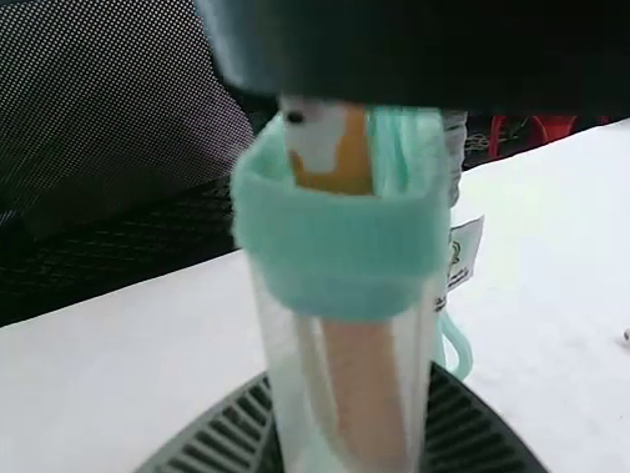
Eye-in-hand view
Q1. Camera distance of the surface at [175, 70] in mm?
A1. 617 millimetres.

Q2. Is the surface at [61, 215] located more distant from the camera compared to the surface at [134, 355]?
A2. Yep.

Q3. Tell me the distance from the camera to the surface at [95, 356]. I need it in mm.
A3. 395 millimetres.

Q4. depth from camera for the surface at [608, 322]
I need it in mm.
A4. 332 millimetres.

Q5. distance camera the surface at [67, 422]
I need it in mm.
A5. 342 millimetres.

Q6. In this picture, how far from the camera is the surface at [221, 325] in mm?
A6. 397 millimetres.

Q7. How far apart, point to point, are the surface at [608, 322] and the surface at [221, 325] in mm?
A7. 251 millimetres.

